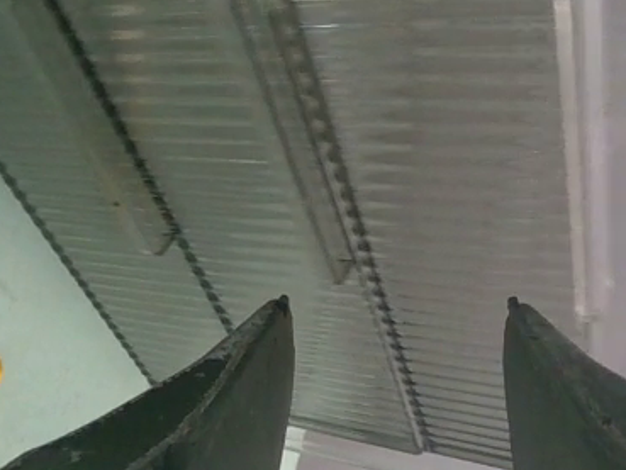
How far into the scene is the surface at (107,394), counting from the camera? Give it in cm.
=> 25.5
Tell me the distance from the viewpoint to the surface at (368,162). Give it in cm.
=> 13.6
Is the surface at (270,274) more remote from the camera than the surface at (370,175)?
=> yep
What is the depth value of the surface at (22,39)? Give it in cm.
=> 15.7
